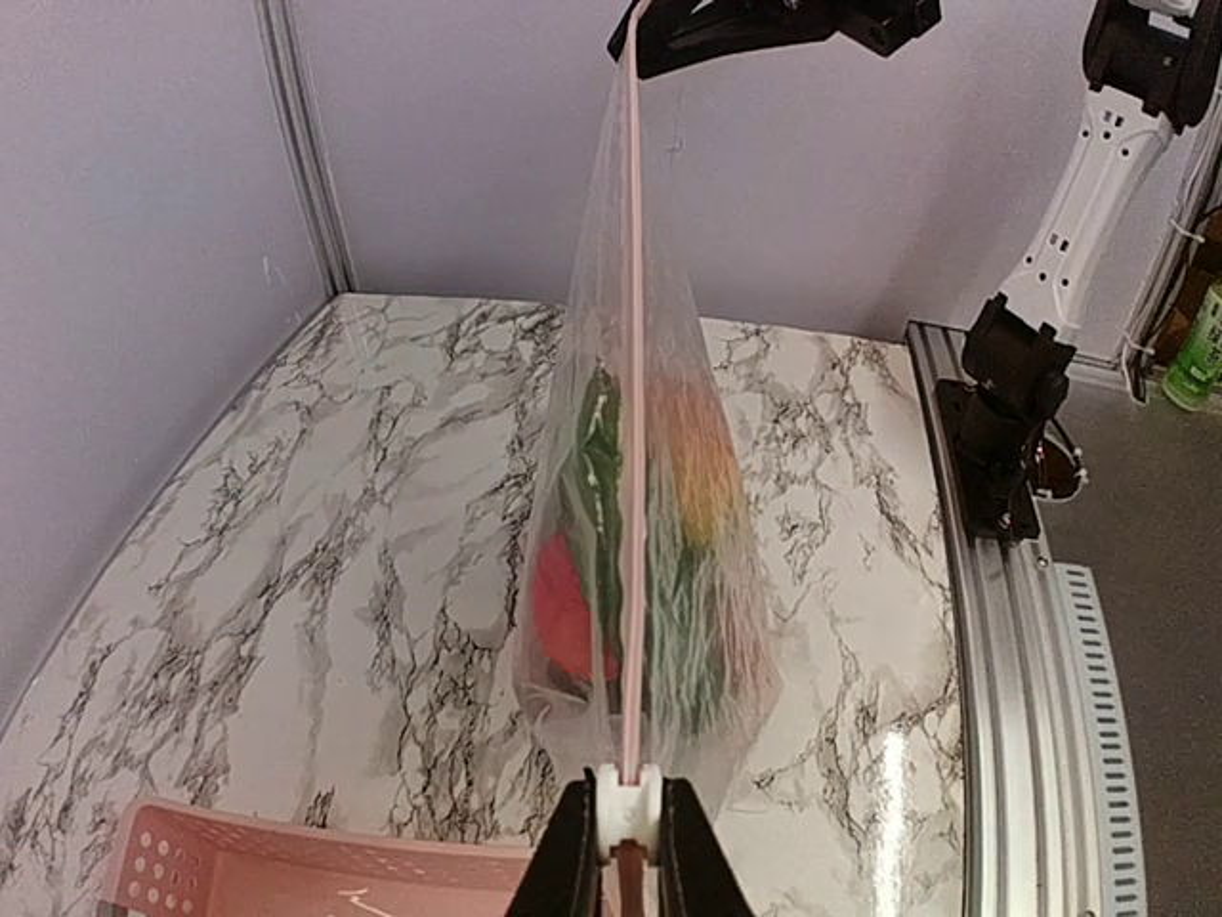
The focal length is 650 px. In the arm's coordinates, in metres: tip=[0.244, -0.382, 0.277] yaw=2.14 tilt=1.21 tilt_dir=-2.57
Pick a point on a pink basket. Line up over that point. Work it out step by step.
Pink basket: at (184, 860)
Going straight down, the gripper lands at: (628, 807)
Gap right in the image ≈ -0.261 m
Gap up in the image ≈ 0.002 m
Image right, in the arm's axes = (cos(yaw), sin(yaw)) = (cos(2.14), sin(2.14)) = (-0.539, 0.842)
Image up, in the arm's axes = (-sin(yaw), cos(yaw)) = (-0.842, -0.539)
Move = gap right × image right + gap up × image up = -0.261 × (-0.539, 0.842) + 0.002 × (-0.842, -0.539) = (0.139, -0.221) m
Goal = tip + move = (0.244, -0.382) + (0.139, -0.221) = (0.383, -0.603) m
Distance to move = √(0.139² + (-0.221)²) = 0.261 m
Lined up already (within 0.02 m)? 0.261 ≥ 0.02, so no
